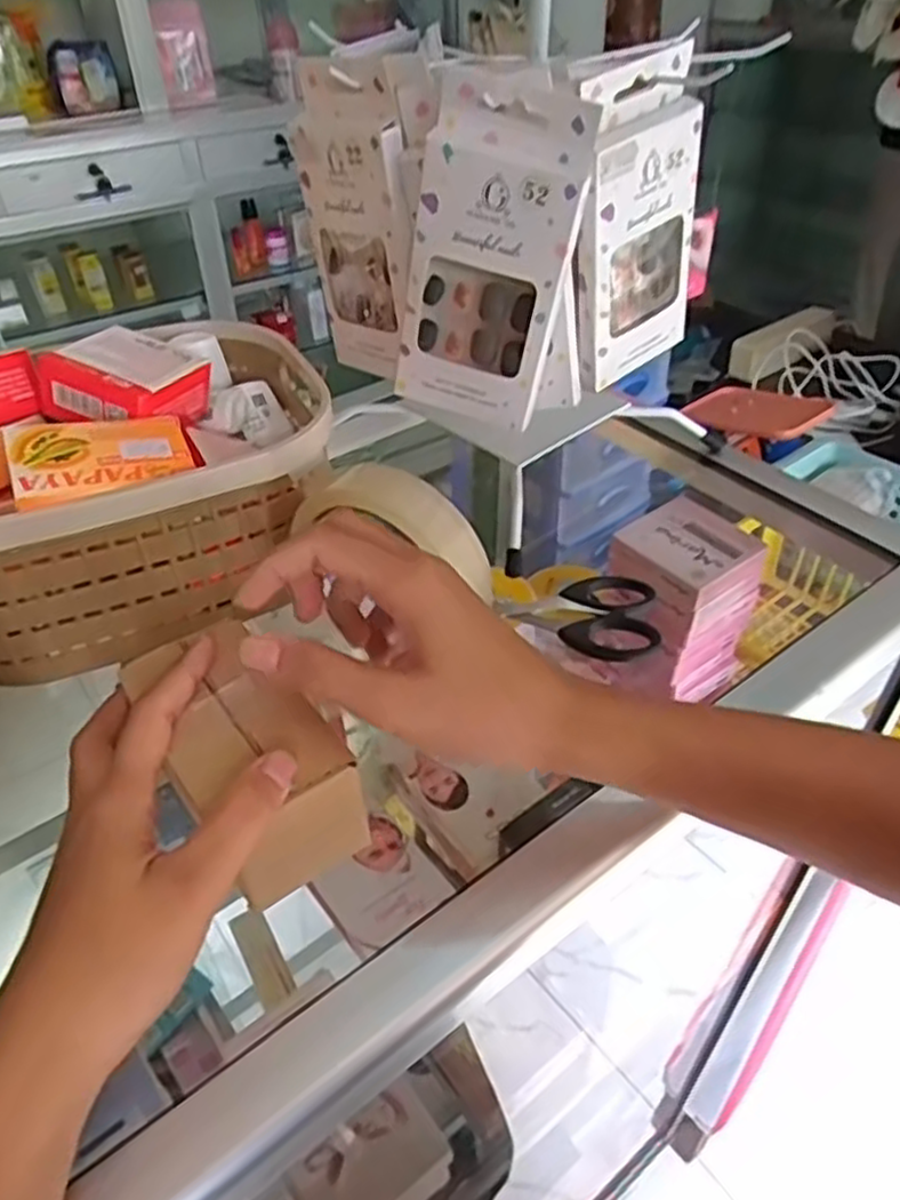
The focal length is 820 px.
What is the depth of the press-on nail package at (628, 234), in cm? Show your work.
Opposite edges: (633, 47), (642, 367)
Actual span ≈ 15.3 cm
Span in pixels = √((642 − 633)² + (367 − 47)²) = 320 px
Depth = focal length × actual span / span in pixels = 820 × 15.3 / 320 = 39.2 cm
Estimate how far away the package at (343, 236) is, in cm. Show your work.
Opposite edges: (329, 57), (362, 372)
Actual span ≈ 15.3 cm
Span in pixels = √((362 − 329)² + (372 − 57)²) = 317 px
Depth = focal length × actual span / span in pixels = 820 × 15.3 / 317 = 39.6 cm
